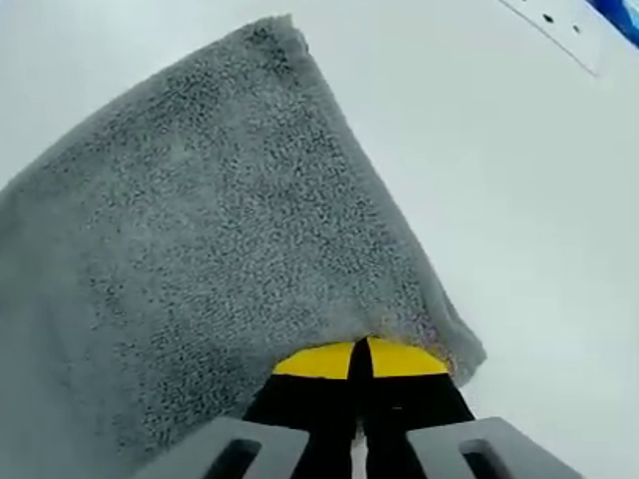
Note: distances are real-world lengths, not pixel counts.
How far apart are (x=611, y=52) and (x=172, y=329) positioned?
0.373m

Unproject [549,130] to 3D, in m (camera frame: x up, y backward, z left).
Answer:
(0.060, -0.149, -0.132)

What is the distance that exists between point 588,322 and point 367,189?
141 millimetres

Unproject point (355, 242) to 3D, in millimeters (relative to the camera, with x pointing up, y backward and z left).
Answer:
(-1, -124, -14)

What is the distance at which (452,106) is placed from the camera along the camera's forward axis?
0.491 ft

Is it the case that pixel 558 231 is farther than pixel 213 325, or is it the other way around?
pixel 558 231

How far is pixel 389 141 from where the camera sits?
0.476 ft

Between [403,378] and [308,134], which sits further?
[308,134]

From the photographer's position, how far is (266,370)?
114 mm

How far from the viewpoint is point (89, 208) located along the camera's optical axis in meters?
0.121

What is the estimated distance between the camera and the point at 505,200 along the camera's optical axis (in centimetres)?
14.1

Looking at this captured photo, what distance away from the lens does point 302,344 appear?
0.381 feet

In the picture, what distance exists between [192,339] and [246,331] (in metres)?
0.021

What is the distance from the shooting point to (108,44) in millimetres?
155

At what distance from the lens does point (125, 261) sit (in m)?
0.118

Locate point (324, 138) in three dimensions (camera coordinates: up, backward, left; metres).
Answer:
(0.042, -0.131, -0.002)

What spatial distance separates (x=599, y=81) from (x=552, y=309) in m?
0.182

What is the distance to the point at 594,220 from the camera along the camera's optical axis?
14.0 cm

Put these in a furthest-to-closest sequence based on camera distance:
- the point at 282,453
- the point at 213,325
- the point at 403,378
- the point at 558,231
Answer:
1. the point at 558,231
2. the point at 213,325
3. the point at 403,378
4. the point at 282,453

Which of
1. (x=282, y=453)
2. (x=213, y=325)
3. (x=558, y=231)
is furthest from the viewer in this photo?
(x=558, y=231)

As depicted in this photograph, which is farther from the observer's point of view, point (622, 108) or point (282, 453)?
point (622, 108)

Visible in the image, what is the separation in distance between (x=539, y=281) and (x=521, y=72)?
5.04 inches

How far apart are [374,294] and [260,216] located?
5.2 cm
